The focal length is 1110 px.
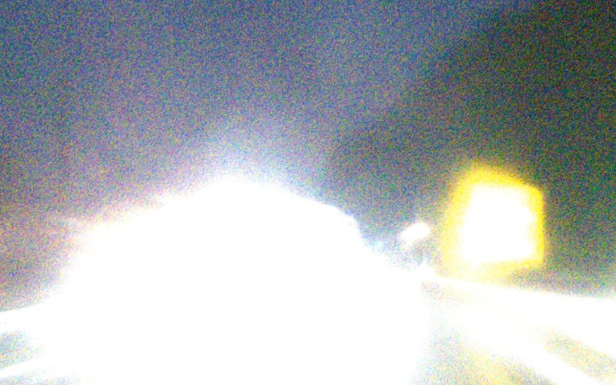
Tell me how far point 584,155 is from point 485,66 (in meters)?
5.23

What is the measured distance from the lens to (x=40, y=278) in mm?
37568

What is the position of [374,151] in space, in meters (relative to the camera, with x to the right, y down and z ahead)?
(2.68, -1.57, 44.85)

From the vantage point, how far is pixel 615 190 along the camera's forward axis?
34.9 m

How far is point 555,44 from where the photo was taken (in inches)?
1722

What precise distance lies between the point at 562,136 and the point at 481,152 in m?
3.32

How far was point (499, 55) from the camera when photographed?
4419cm

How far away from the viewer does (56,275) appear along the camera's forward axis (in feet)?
123

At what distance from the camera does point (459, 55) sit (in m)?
44.4

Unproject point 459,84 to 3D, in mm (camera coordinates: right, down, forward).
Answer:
(6078, -4124, 44404)

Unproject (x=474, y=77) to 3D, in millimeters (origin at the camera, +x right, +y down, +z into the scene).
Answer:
(6679, -4409, 44380)

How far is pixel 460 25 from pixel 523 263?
31.0ft

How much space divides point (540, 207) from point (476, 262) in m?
3.32

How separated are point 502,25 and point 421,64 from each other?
3577 millimetres

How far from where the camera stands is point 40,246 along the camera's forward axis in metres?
37.5

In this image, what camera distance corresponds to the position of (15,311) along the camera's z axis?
37232 millimetres

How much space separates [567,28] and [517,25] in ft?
6.61

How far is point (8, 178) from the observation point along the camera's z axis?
3740 cm
